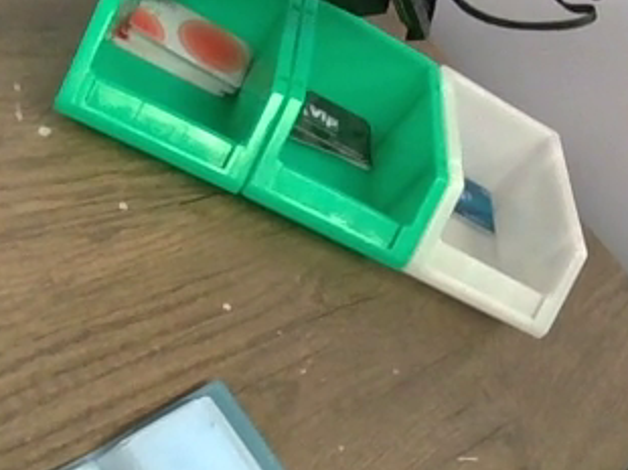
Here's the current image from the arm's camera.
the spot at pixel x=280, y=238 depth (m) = 0.52
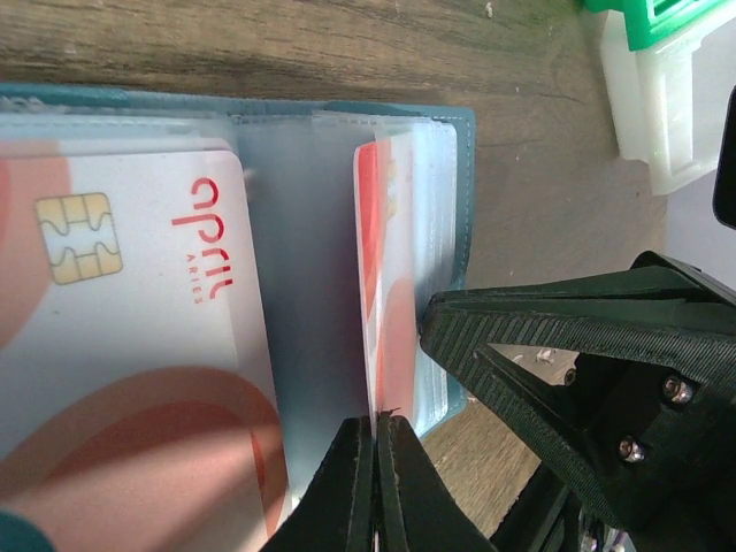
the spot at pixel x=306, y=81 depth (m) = 0.10
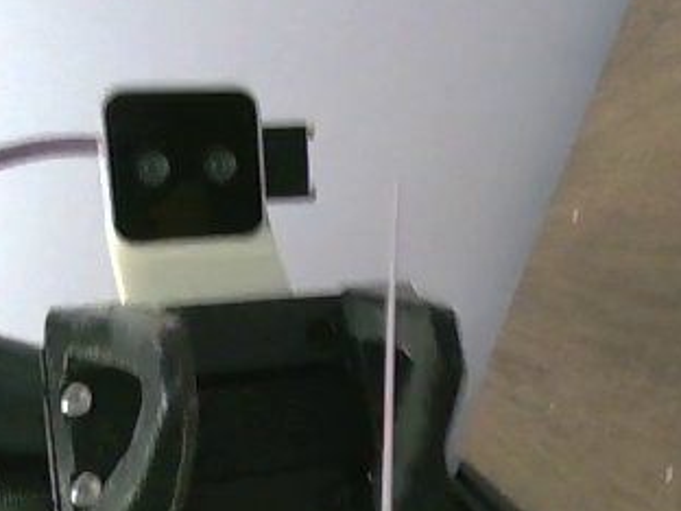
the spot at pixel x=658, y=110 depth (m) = 0.58
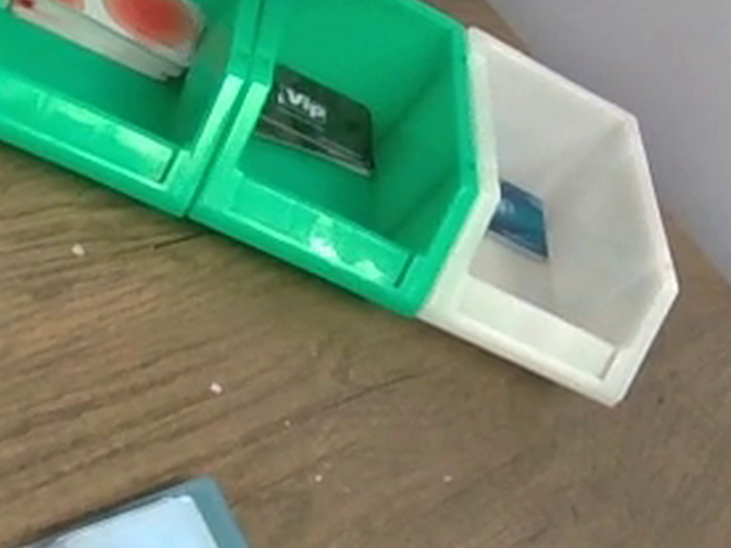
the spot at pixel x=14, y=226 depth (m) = 0.44
